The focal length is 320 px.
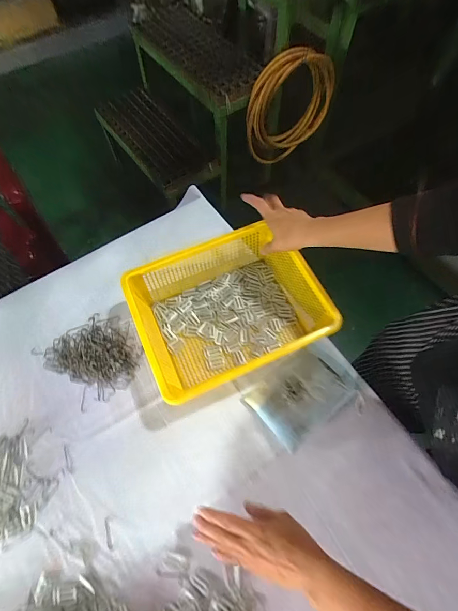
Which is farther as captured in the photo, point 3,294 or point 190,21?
point 190,21

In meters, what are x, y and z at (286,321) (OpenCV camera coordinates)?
(0.109, 0.030, 0.619)

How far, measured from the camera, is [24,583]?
0.45 meters

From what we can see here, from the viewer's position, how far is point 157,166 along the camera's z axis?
1.33 m

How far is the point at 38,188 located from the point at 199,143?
2.805 feet

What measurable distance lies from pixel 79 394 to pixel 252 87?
1.15 m

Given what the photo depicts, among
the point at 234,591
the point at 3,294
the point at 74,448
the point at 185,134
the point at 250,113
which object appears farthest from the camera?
the point at 185,134

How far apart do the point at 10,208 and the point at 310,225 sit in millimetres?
791

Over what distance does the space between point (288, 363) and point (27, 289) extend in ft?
1.74

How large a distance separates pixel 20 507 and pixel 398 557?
1.835 ft

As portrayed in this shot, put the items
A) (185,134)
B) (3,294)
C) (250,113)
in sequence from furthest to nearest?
(185,134) → (250,113) → (3,294)

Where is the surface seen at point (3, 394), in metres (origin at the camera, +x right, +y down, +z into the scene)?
(-0.389, 0.154, 0.560)

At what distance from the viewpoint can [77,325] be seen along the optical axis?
2.088 ft

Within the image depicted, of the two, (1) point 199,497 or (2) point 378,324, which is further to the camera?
(2) point 378,324

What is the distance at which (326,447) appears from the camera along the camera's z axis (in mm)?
529

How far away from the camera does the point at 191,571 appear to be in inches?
17.94

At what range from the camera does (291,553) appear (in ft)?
1.19

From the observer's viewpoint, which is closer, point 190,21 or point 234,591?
point 234,591

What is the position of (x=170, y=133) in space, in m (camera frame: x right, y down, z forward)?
(-0.252, -0.747, 1.404)

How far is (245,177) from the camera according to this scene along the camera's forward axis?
1.66 m

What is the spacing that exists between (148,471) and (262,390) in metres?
0.22

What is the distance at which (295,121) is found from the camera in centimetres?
137.1

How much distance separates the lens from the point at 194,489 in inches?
19.68
